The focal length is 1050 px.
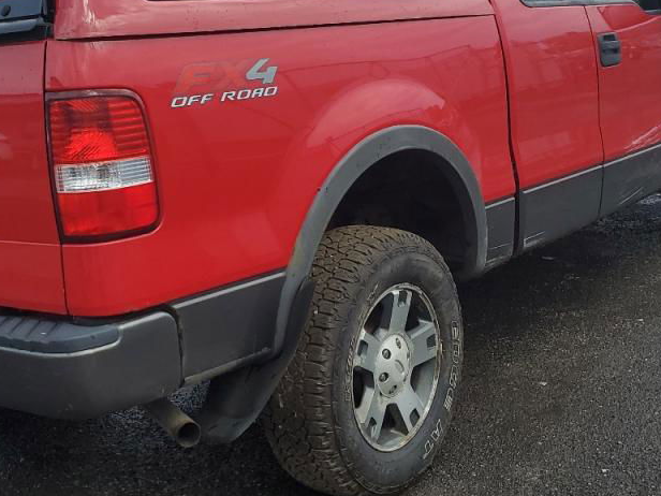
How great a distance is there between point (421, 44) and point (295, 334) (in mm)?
1105

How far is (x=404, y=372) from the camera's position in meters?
3.27

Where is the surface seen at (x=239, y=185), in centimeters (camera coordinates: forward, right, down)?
(269, -23, -16)

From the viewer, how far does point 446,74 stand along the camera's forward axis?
137 inches

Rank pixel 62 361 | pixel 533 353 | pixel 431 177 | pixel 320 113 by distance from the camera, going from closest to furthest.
pixel 62 361
pixel 320 113
pixel 431 177
pixel 533 353

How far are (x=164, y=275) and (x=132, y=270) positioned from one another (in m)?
0.10

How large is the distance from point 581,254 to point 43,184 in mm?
3974

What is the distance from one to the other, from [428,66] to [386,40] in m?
0.23

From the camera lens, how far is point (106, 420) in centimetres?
392

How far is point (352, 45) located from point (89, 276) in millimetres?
1136

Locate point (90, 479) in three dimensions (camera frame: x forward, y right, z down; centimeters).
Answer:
(343, -79, 76)

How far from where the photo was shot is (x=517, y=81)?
3876 mm

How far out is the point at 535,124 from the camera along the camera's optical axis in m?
3.99

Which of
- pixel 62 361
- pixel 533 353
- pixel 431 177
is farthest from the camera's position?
pixel 533 353

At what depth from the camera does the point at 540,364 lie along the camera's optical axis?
4.33m

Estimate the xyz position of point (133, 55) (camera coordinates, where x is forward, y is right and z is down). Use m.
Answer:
(2.43, -0.47, -0.46)

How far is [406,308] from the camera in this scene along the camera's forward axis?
10.7 feet

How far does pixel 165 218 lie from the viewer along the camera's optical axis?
2502mm

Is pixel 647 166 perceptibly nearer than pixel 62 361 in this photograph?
No

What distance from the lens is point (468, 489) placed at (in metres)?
3.33

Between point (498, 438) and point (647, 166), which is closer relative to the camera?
point (498, 438)

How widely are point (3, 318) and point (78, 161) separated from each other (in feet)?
1.56

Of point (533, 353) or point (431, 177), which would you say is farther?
point (533, 353)
